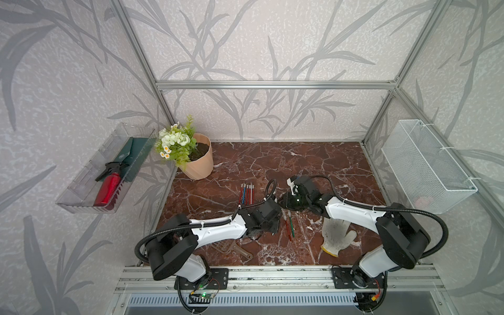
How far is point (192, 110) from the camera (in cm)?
109.6
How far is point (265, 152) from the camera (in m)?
1.176
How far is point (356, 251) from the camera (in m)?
0.823
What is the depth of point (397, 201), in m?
0.991
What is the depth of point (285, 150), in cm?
118.8
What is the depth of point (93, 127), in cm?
64.1
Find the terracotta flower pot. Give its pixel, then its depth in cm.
(201, 165), 91.5 cm
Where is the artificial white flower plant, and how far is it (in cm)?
(176, 140), 80.3 cm
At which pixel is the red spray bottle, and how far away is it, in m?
(106, 192), 0.584 m
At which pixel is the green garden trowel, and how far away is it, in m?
(134, 150), 0.754 m
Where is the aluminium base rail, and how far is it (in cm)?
(127, 279), 76.3 cm
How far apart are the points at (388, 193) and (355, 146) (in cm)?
32.4
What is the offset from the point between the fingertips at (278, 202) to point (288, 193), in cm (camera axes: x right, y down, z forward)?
3.5, -5.7, -8.9
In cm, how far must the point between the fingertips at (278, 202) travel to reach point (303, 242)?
20.3
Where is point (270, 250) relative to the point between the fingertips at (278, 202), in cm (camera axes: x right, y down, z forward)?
-3.7, 19.4, -5.3
